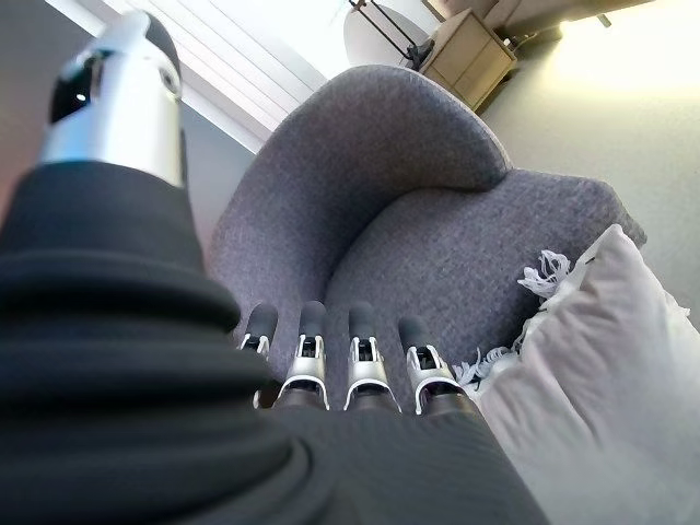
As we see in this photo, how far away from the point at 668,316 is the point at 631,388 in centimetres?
9.5

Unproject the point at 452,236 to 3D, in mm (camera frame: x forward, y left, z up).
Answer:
(652, -246, 10)

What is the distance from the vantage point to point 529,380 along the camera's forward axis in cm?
43.4

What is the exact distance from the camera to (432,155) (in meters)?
0.73

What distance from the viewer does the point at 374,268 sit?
82.4cm

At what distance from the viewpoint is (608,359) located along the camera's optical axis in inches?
15.68

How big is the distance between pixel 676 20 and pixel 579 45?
44.9cm

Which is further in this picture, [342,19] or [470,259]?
[342,19]

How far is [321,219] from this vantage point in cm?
104.8

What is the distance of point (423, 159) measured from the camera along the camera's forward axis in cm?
76.8

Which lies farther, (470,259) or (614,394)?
(470,259)

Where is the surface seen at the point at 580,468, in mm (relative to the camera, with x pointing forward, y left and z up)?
(398, -297, -263)

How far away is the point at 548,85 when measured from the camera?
143.1 centimetres

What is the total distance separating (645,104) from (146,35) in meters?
1.39

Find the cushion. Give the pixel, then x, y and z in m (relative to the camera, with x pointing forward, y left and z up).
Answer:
(613, 361), at (0.396, -0.333, -0.138)

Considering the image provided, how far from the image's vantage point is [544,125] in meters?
1.31

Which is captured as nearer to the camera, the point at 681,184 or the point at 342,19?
the point at 681,184

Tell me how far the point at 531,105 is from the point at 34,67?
177.5cm
